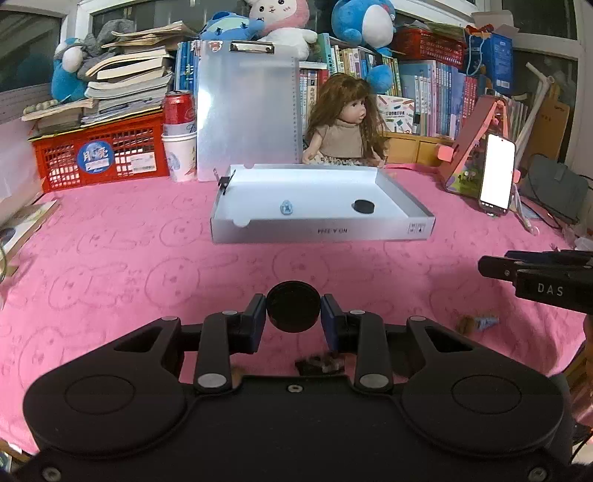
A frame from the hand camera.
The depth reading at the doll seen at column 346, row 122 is 547 mm.
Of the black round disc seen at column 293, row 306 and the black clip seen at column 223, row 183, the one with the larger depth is the black clip.
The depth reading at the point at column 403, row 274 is 300 mm.
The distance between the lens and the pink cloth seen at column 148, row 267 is 284 mm.
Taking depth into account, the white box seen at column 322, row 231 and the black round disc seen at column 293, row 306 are 202 mm apart.
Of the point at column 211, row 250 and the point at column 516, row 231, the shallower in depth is the point at column 211, row 250.
